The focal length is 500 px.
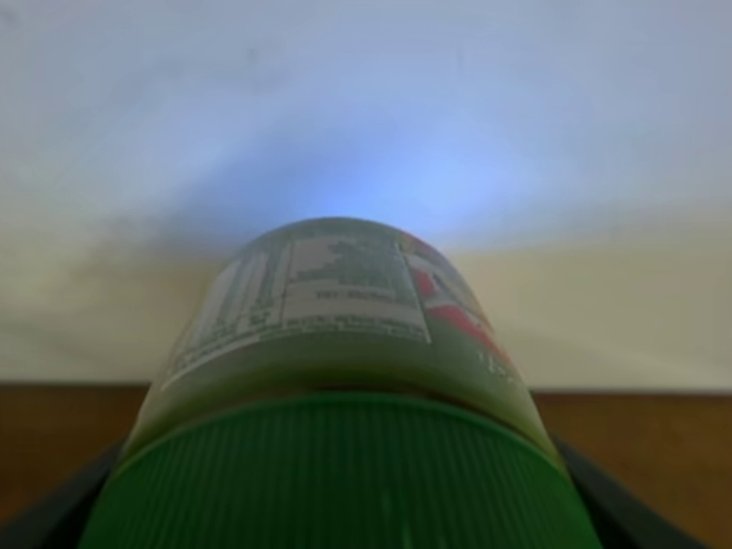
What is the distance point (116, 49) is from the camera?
15.5 centimetres

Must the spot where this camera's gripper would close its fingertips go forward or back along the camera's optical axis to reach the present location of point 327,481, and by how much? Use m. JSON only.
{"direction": "back", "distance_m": 0.040}

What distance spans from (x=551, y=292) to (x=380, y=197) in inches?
3.43

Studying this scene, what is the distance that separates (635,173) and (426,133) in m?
0.070

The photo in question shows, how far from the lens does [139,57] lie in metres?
0.156

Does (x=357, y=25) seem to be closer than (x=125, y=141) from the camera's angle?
Yes

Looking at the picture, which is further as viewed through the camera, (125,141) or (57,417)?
(57,417)

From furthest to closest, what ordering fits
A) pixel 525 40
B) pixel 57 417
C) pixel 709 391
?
pixel 57 417, pixel 709 391, pixel 525 40

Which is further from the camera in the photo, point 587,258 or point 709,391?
point 709,391

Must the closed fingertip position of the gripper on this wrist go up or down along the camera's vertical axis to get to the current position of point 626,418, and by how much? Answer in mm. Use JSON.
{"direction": "down", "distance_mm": 37}

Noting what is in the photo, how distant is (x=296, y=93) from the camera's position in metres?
0.159

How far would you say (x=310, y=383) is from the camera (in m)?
0.064

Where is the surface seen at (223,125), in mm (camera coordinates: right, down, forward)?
(-50, -52, 171)

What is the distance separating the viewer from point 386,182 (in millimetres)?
181

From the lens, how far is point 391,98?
157 mm

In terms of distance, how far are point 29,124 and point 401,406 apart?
0.192m

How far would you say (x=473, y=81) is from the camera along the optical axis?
0.150 meters

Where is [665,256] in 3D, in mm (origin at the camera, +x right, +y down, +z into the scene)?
(113, -7, 194)

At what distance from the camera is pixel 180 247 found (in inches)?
8.75

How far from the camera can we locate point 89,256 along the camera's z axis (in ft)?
0.777

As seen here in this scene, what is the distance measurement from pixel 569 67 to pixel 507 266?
8.4 centimetres

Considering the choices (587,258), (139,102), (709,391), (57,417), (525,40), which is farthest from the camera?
(57,417)

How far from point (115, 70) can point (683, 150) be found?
7.33 inches

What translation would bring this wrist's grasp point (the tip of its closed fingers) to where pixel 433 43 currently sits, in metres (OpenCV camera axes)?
(0.026, -0.101, 0.048)

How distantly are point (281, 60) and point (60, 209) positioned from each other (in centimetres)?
13.2

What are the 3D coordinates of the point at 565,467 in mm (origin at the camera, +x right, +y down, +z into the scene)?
(29, 28, 73)

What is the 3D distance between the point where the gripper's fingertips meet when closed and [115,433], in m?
0.284
